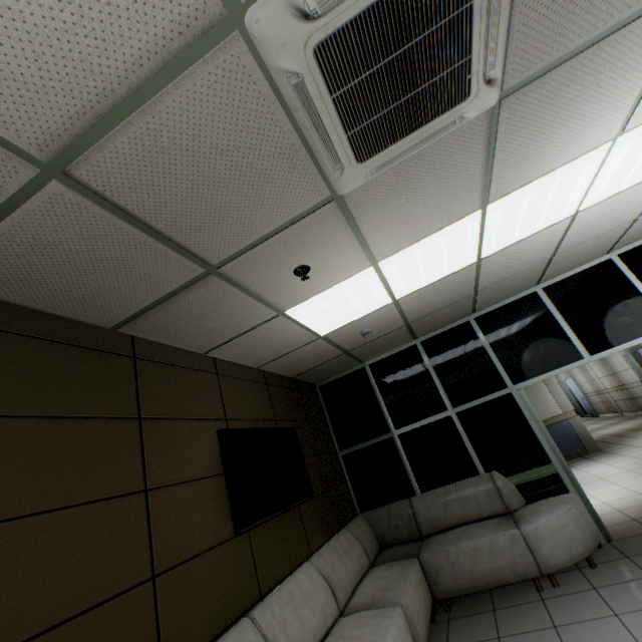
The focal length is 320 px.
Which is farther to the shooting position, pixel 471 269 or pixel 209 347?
pixel 471 269

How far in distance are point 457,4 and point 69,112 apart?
156cm

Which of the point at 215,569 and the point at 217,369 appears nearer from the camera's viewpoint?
the point at 215,569

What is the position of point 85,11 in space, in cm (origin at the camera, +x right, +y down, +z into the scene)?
(-73, -97, 100)

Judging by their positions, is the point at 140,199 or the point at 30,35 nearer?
the point at 30,35

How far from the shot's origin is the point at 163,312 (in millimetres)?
2504

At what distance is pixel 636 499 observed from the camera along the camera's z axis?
4863 mm

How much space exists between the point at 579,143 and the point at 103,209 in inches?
123

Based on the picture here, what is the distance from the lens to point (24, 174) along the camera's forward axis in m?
1.35

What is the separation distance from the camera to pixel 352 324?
13.1 ft

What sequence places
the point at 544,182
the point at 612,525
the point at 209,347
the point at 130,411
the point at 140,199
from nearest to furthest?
the point at 140,199 < the point at 130,411 < the point at 544,182 < the point at 209,347 < the point at 612,525

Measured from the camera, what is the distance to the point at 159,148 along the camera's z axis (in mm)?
1431

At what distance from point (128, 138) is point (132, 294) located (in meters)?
1.14

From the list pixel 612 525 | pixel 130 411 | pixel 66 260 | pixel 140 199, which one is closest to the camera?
pixel 140 199

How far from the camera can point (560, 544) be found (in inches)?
138

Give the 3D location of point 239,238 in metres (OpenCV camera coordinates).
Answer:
(-0.53, -0.53, 2.07)

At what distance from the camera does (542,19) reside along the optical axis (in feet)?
4.83

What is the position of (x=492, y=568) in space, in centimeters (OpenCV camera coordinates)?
(193, 279, 362)

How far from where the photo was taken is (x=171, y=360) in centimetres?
294

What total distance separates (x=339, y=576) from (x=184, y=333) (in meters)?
2.97

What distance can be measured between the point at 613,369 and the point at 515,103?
1486 centimetres

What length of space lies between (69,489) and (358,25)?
8.67ft

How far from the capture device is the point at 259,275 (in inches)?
97.7
